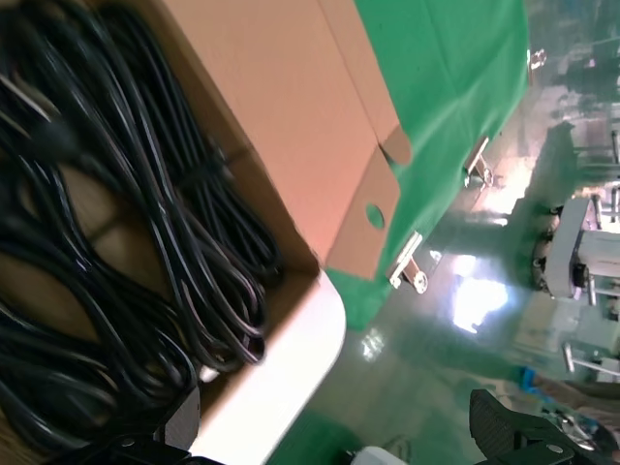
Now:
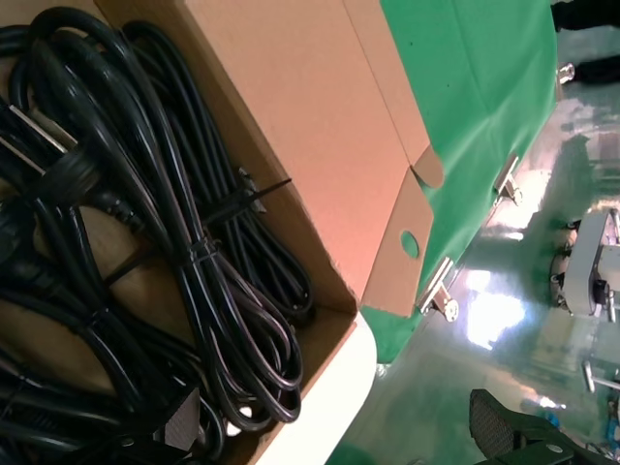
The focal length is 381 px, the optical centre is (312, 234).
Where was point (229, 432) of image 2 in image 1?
[204, 378]
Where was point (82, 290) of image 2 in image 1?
[66, 243]
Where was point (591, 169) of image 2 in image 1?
[575, 156]
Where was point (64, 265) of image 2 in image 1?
[49, 221]
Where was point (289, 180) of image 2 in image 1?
[252, 148]
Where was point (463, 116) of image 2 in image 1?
[433, 98]
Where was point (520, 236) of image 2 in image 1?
[504, 222]
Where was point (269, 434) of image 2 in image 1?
[237, 377]
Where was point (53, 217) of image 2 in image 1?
[38, 177]
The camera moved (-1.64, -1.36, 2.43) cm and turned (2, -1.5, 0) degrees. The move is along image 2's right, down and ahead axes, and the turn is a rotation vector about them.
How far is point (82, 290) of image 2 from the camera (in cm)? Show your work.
In image 1: (66, 243)
Lens distortion: small
Without the rotation = (66, 243) rotated by (-2, 1.5, 0) degrees = (80, 256)
Disparity in y = 256 - 290 = -34 px
Pixels from centre = 256 - 234 = 22 px
Depth = (focal length * move down - pixels from centre * move ahead) / disparity = (381 * (-1.36) - 22 * 2.43) / (-34) = (-518.16 - 53.46) / (-34) = -571.62 / (-34) = 16.8 cm
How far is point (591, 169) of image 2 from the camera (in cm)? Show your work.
In image 1: (575, 156)
Lens distortion: small
Without the rotation = (575, 156) rotated by (-2, 1.5, 0) degrees = (588, 168)
Disparity in x = 588 - 591 = -3 px, too small to triangulate
Estimated depth ~ 372.2 cm
